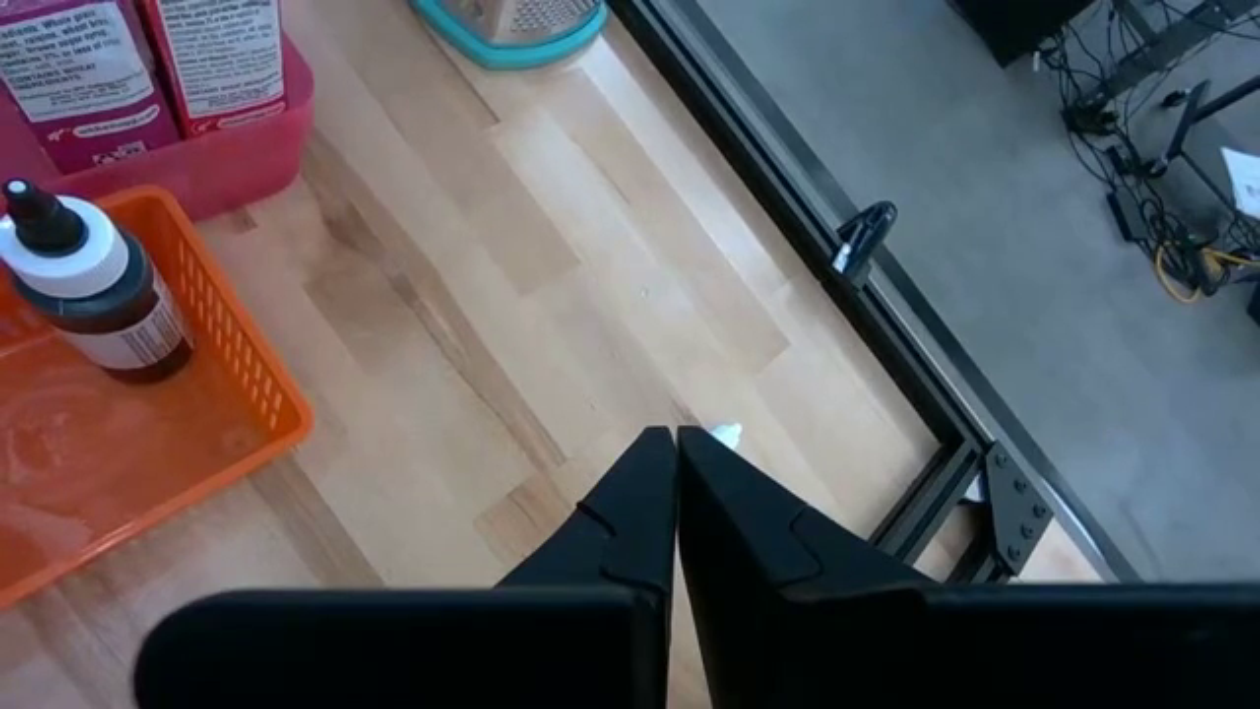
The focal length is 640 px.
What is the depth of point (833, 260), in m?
0.414
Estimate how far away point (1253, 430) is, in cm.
217.6
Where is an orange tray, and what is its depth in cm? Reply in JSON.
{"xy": [121, 451], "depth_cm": 25.1}
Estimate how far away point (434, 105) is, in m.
0.361
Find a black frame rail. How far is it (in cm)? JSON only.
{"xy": [755, 136], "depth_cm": 42.9}
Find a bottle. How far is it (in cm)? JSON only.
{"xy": [89, 284], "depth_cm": 18.9}
